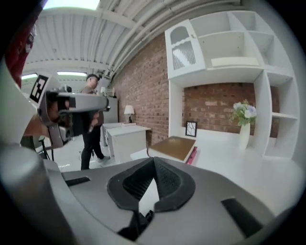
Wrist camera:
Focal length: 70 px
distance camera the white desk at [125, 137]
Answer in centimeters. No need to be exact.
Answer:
92 centimeters
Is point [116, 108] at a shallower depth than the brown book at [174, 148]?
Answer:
no
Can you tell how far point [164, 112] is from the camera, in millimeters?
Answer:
1022 millimeters
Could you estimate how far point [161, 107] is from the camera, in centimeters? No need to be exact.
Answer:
105 centimeters
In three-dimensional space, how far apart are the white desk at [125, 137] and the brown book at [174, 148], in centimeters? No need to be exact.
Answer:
79 centimeters
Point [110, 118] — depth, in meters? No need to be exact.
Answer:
2.05 meters
